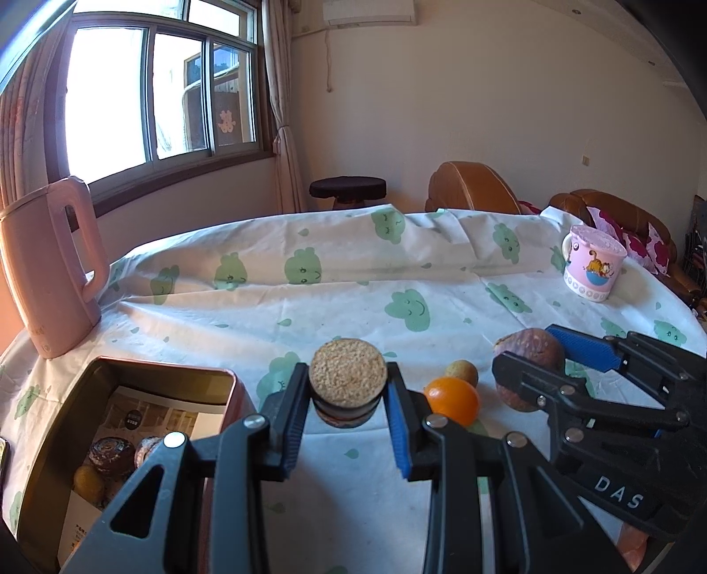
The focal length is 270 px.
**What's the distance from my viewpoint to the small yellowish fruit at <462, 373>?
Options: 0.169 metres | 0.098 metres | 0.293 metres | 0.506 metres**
0.169 metres

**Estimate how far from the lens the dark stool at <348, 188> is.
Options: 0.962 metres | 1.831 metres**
1.831 metres

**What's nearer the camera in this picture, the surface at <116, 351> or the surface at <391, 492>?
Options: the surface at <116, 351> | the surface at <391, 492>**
the surface at <391, 492>

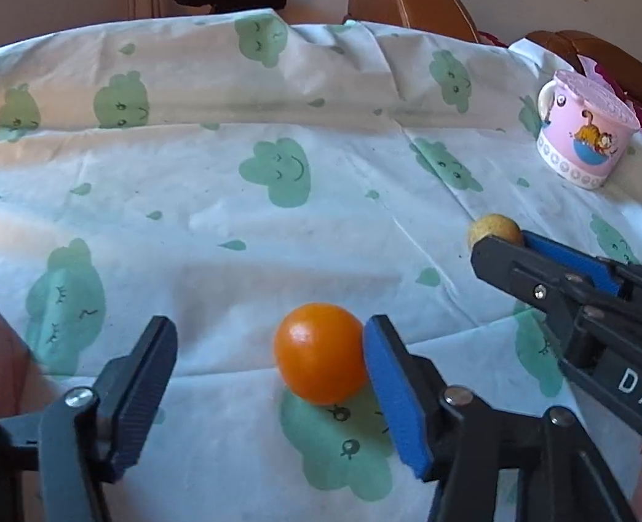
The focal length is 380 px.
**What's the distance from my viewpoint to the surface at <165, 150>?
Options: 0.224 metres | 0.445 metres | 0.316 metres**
0.224 metres

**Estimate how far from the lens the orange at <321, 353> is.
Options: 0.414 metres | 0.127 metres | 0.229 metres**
0.127 metres

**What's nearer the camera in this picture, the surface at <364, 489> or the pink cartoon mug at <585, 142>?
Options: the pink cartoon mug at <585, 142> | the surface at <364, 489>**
the surface at <364, 489>

